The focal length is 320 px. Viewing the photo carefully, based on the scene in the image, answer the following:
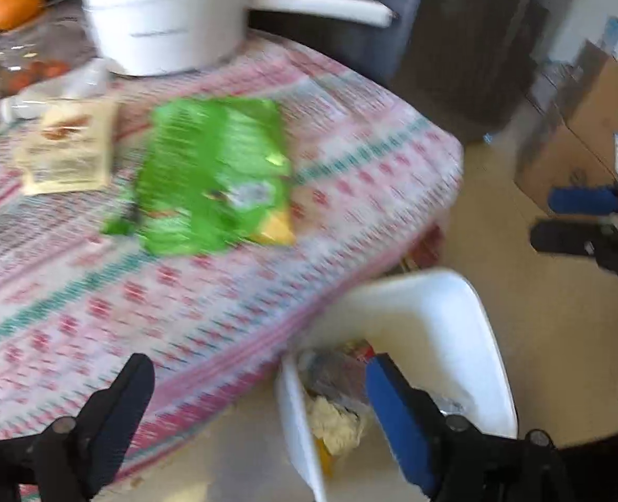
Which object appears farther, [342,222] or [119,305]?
[342,222]

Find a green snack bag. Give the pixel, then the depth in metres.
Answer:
(214, 180), 0.261 metres

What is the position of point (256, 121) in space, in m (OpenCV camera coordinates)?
(-0.046, -0.123, 0.286)

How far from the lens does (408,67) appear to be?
463 mm

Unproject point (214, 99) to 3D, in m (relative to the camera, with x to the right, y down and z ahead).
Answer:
(-0.090, -0.155, 0.292)

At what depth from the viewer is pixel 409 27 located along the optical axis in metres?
0.386

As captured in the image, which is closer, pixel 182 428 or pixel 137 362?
pixel 137 362

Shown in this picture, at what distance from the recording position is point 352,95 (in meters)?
0.376

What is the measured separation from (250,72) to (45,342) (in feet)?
1.269

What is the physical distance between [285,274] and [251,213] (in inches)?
2.14

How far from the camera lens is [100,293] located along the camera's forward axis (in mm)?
197

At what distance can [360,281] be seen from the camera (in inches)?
9.92

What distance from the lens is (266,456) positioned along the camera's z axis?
416 millimetres

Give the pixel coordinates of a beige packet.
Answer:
[68,149]

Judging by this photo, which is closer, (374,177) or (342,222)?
(342,222)

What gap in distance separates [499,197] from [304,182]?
837mm

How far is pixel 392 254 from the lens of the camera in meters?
0.266

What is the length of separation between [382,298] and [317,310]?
122mm

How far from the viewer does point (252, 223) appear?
24.0 cm
